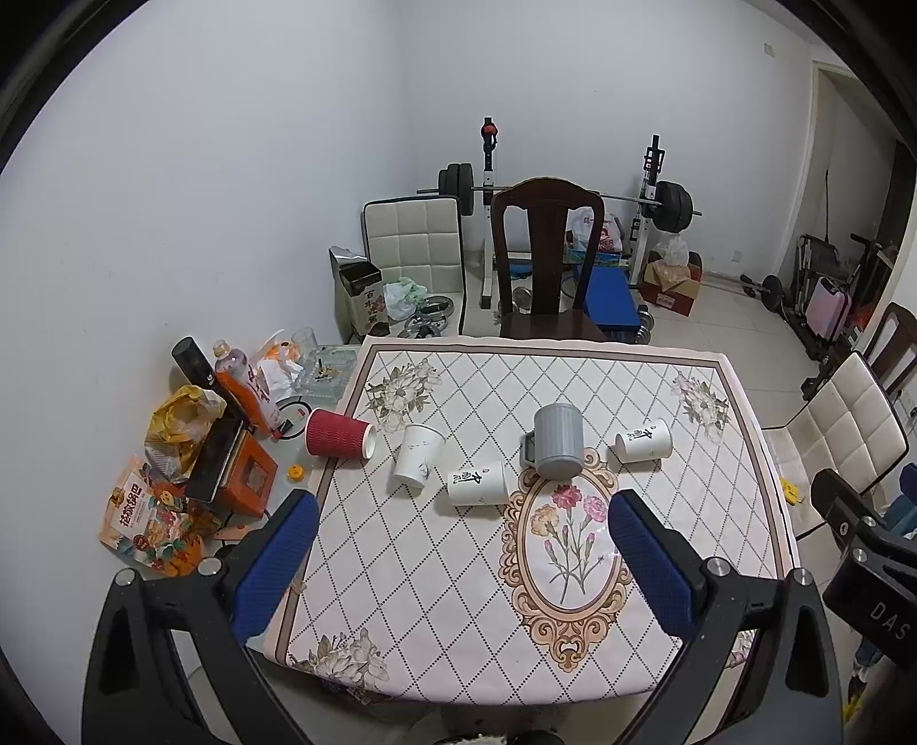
### How far are the table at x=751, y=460 and the red cup at x=337, y=433 from each other, in cm?
81.0

### How far are the grey mug at x=559, y=439 and the white cup at x=475, y=483 from each other, in cm?
14.5

### Planning a pinch grasp: is the white cup at x=475, y=483 narrower than the 10 centimetres finger gap?
yes

### Please tell me how long the white cup at x=475, y=483 is. Use cm.
8.9

### Tell me the distance between the camera and the table. Use cm.
53.1

